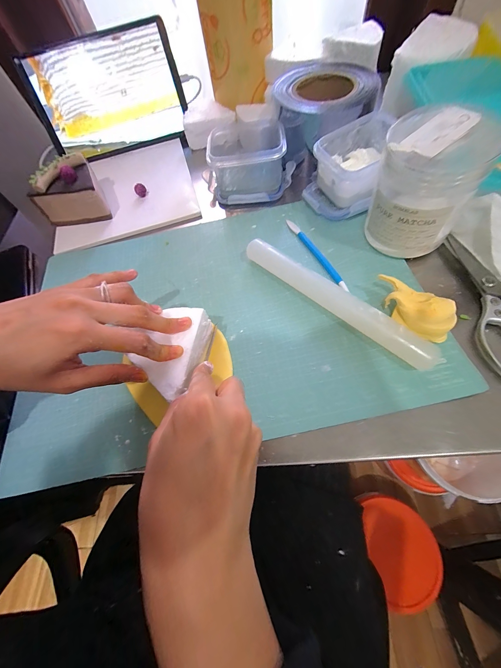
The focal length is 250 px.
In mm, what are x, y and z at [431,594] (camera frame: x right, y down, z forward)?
(397, 573, 558)

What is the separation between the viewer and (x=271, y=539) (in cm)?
26.8

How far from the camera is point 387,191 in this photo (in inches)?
9.73

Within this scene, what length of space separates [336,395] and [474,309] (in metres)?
0.17

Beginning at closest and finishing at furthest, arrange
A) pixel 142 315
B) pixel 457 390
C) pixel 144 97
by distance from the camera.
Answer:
pixel 142 315, pixel 457 390, pixel 144 97

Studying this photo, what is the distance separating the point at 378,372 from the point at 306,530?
191mm

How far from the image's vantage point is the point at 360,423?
0.23 m

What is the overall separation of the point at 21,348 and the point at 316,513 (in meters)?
0.32

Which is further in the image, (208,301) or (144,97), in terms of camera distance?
(144,97)

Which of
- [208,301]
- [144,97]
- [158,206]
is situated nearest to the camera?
[208,301]

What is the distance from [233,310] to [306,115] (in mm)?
284

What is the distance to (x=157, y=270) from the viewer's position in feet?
1.08

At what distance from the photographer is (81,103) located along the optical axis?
1.368ft

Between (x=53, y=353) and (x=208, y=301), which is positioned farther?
(x=208, y=301)

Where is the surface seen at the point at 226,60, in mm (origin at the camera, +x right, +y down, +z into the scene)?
(-35, -409, 379)

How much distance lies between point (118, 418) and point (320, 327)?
0.22 meters

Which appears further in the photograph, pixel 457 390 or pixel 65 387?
pixel 457 390

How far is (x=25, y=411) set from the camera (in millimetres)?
261

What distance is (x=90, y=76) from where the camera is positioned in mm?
405

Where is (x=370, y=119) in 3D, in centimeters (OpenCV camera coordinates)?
(14.9, -26.5, 31.5)

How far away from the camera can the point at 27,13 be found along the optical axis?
611 millimetres

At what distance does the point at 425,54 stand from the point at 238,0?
0.26 meters

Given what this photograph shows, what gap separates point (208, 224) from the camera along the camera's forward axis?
35.6cm
